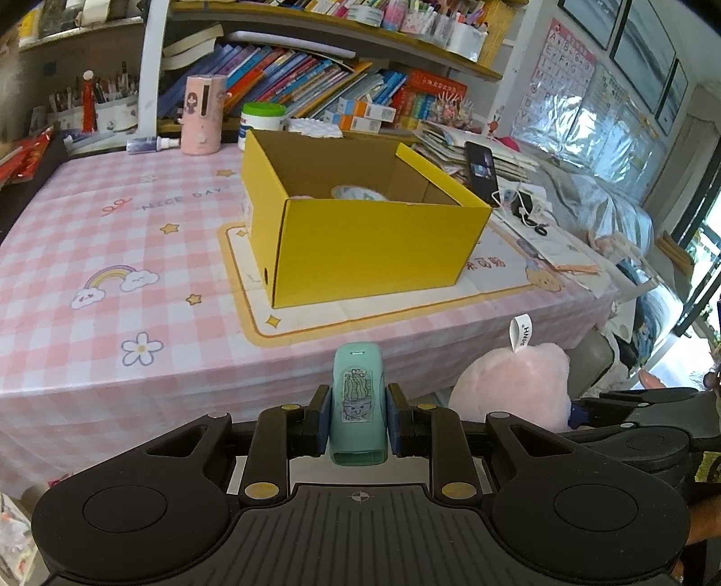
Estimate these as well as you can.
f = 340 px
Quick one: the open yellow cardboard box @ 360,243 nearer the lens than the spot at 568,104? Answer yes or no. yes
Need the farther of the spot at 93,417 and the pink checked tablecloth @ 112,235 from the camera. the pink checked tablecloth @ 112,235
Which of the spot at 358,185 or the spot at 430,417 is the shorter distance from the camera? the spot at 430,417
